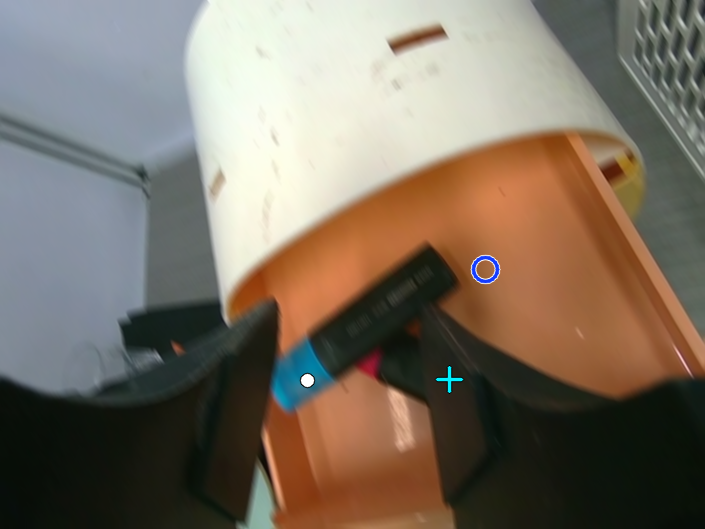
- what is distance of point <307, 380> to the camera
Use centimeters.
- 19.0 cm
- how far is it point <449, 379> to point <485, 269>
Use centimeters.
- 10.8 cm
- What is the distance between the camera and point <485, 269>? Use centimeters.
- 20.0 cm
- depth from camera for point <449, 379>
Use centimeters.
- 10.2 cm
